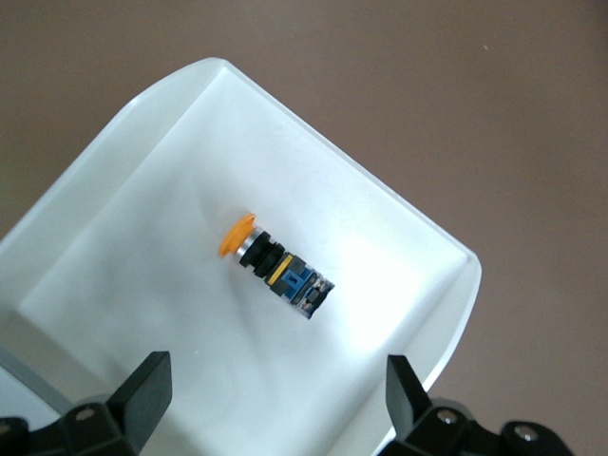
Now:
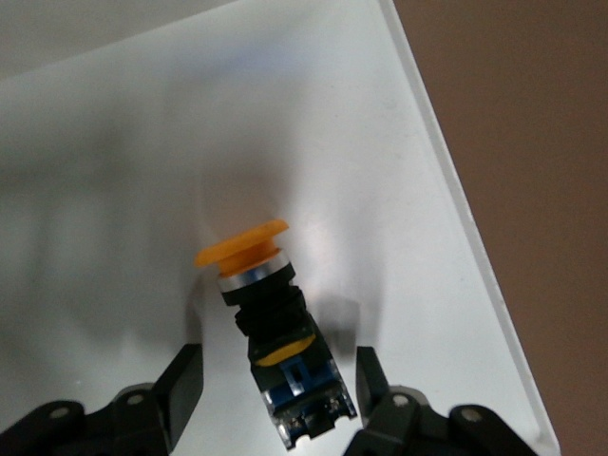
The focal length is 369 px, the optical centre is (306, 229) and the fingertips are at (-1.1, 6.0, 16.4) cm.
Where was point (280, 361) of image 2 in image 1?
[279, 276]
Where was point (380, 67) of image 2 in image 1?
[262, 112]
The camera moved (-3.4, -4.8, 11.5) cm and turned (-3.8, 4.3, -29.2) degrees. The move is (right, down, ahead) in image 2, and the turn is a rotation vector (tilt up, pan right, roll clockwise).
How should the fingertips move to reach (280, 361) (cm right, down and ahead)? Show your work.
Same point in image 1: (279, 276)
Lens distortion: small
With the camera's turn undone = (279, 276) rotated by (3.8, -4.3, 29.2) degrees = (239, 227)
Disparity in y = 227 − 361 = -134 px
Pixels from centre = 227 − 229 = -2 px
Depth = (focal length × move down − pixels from centre × move ahead) / disparity = (369 × (-4.8) − (-2) × 11.5) / (-134) = (-1771.2 − (-23)) / (-134) = -1748.2 / (-134) = 13.0 cm
Right of the camera = (x − centre x) × depth / focal length = (280 − 306) × 13.0 / 369 = -0.9 cm
Down from the camera = (y − centre y) × depth / focal length = (361 − 229) × 13.0 / 369 = 4.7 cm
Offset = (right, down, depth) − fingertips = (-0.9, 4.7, 13.0) − (-1.1, 6.0, 16.4) = (0.2, -1.3, -3.4) cm
Is that point where the fingertips would close? maybe
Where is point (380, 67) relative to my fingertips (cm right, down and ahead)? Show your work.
Same point in image 1: (262, 112)
Lens distortion: small
With the camera's turn undone = (262, 112) rotated by (3.8, -4.3, 29.2) degrees = (305, 71)
Disparity in x = 305 − 380 = -75 px
Pixels from centre = 305 − 306 = -1 px
Depth = (focal length × move right − pixels from centre × move ahead) / disparity = (369 × (-3.4) − (-1) × 11.5) / (-75) = (-1254.6 − (-11.5)) / (-75) = -1243.1 / (-75) = 16.6 cm
Right of the camera = (x − centre x) × depth / focal length = (380 − 306) × 16.6 / 369 = 3.3 cm
Down from the camera = (y − centre y) × depth / focal length = (67 − 229) × 16.6 / 369 = -7.3 cm
Offset = (right, down, depth) − fingertips = (3.3, -7.3, 16.6) − (-1.1, 6.0, 16.4) = (4.4, -13.3, 0.2) cm
Is that point where the fingertips would close? no
